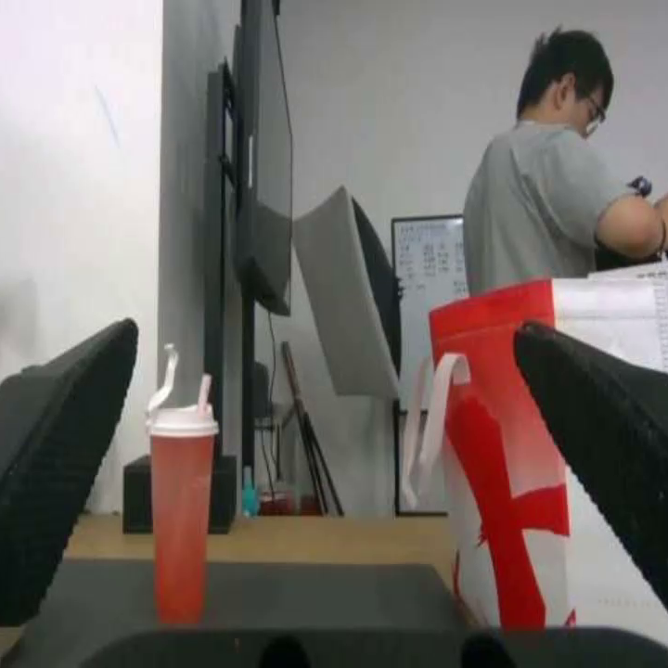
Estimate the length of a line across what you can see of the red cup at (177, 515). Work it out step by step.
Physical span ≈ 6.5 cm
Edges: (153, 516), (208, 514)
Apparent span = √((208 - 153)² + (516 - 514)²) = 55 px
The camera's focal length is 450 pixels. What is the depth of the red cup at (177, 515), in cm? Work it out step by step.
Depth = focal length × physical span / apparent span = 450 × 6.5 / 55 = 53.2 cm
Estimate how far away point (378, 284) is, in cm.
185.7
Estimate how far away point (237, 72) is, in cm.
110.1
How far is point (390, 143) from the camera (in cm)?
321.6
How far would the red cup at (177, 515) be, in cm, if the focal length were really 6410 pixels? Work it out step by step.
Depth = focal length × physical span / apparent span = 6410 × 6.5 / 55 = 757.5 cm
